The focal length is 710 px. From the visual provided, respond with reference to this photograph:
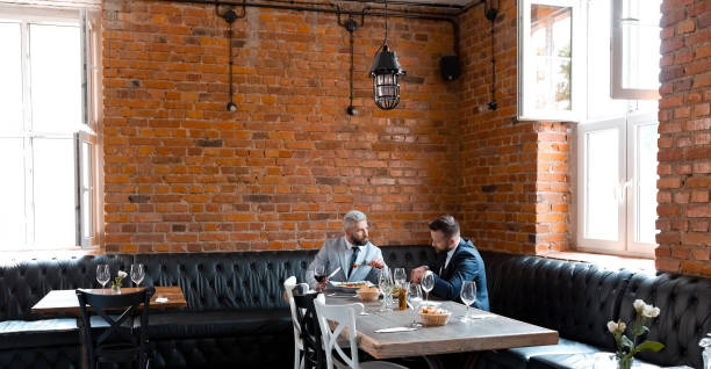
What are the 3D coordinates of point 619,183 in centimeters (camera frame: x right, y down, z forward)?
(194, 0, 520)

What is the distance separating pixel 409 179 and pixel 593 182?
5.99 feet

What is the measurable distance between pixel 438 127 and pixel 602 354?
3.26 metres

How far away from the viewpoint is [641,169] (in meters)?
5.05

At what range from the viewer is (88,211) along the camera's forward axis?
593 centimetres

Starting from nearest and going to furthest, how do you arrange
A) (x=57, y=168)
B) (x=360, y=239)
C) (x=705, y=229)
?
(x=705, y=229) → (x=360, y=239) → (x=57, y=168)

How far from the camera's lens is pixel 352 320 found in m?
3.30

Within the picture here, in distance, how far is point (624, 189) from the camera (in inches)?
203

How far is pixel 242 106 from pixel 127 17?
1.21 m

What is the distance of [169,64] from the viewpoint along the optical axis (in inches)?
242

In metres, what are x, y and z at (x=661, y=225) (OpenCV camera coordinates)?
(1.90, 0.26, 4.41)

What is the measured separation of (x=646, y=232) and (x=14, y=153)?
522 cm

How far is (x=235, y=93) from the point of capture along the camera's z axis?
6.30m

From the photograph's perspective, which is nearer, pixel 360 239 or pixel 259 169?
pixel 360 239

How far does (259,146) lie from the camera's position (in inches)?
251

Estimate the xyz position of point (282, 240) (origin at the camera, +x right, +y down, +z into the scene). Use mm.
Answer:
(-660, 512, 6449)

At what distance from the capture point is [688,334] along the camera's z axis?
3.80 meters

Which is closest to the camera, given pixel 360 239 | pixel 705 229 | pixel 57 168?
pixel 705 229

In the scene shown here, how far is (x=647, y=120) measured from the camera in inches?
196

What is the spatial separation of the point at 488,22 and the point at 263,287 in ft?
10.1

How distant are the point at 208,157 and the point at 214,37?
3.46 ft

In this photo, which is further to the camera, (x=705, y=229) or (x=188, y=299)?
(x=188, y=299)

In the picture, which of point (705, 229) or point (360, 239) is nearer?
point (705, 229)
